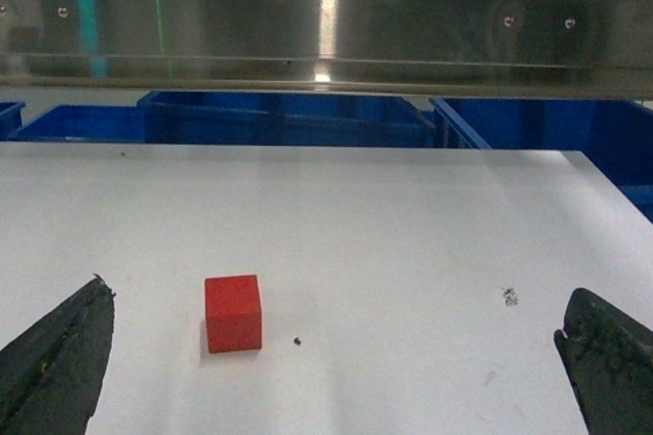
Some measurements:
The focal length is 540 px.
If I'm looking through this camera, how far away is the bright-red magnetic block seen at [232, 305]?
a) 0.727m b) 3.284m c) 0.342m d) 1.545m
c)
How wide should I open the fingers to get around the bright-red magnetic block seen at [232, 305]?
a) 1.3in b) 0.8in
a)
